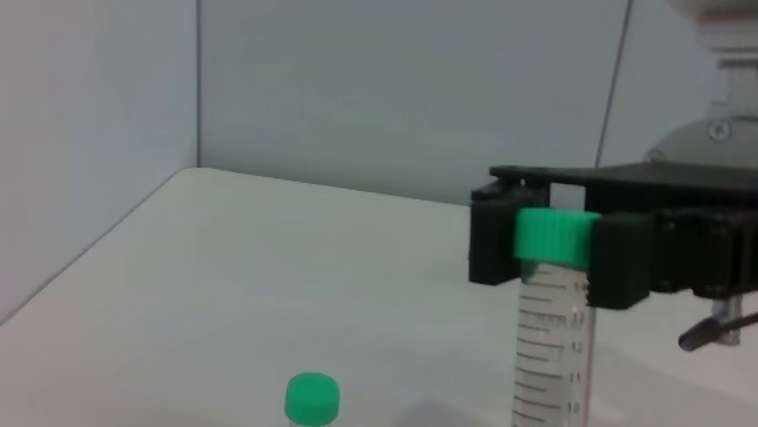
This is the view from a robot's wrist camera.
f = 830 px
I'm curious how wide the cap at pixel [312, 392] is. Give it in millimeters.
From the image, the width of the cap at pixel [312, 392] is estimated at 20 mm.
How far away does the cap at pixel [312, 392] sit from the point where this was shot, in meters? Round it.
Along the camera's viewing axis, the cap at pixel [312, 392] is 0.31 m out.
